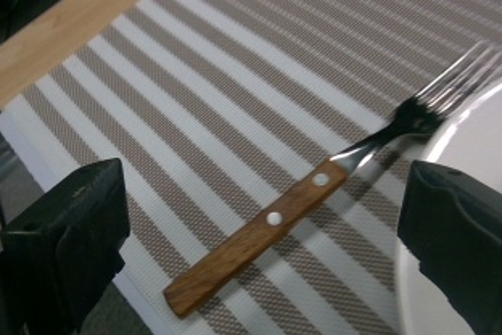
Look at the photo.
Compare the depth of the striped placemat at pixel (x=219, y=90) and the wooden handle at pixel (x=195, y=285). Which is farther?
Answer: the striped placemat
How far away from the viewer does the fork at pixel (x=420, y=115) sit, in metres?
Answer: 0.181 m
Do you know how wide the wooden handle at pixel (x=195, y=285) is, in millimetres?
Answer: 13 mm
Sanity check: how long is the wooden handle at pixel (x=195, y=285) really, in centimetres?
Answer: 9.5 cm
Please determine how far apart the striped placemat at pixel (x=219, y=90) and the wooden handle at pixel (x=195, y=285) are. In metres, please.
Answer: 0.121 m
